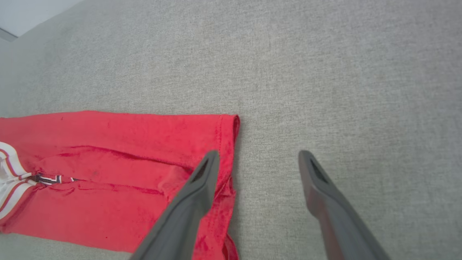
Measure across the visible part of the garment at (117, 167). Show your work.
Real size ≈ 14.3 cm
Edges: (115, 250), (119, 114)
Size in the image = √((119 - 115)² + (250 - 114)²) = 136 px
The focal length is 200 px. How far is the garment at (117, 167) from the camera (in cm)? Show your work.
Distance = focal length × real size / size in the image = 200 × 14.3 / 136 = 21.0 cm
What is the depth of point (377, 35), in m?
0.166
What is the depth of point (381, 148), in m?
0.148
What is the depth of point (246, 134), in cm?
17.8
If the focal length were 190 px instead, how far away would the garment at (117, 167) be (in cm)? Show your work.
Distance = focal length × real size / size in the image = 190 × 14.3 / 136 = 20.0 cm
